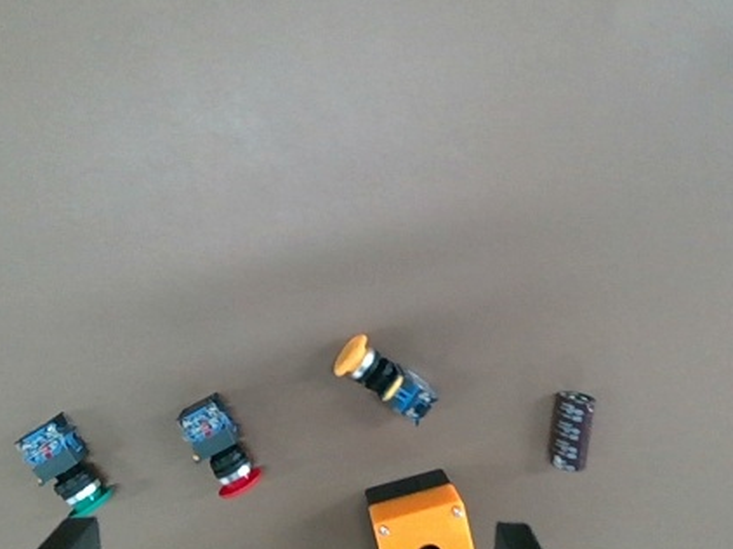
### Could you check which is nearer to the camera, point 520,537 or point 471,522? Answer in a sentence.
From the camera's viewpoint, the closer of point 520,537 and point 471,522 is point 520,537.

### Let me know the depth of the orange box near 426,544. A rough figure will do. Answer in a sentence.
The camera is separated from the orange box near 426,544 by 53 centimeters.

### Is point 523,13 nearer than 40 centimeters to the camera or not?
No

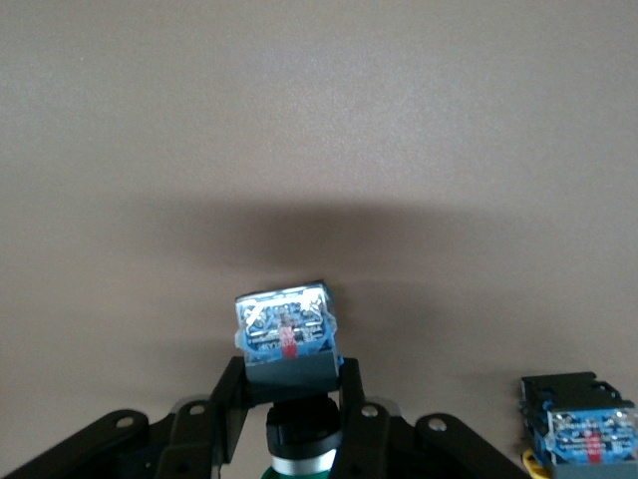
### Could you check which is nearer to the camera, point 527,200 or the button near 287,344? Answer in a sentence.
From the camera's viewpoint, the closer of point 527,200 and the button near 287,344 is the button near 287,344.

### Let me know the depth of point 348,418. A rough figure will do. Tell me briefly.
The camera is separated from point 348,418 by 12 centimeters.

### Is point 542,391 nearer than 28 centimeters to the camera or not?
Yes

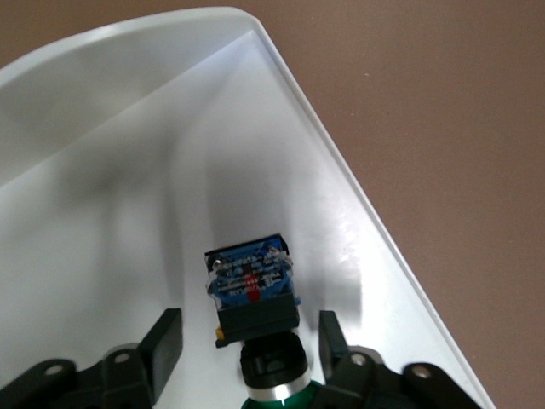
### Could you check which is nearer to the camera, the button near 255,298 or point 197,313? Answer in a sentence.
From the camera's viewpoint, the closer of the button near 255,298 and point 197,313 is the button near 255,298.

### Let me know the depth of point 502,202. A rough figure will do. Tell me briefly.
The camera is separated from point 502,202 by 24 centimeters.

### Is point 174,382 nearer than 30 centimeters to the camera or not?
Yes

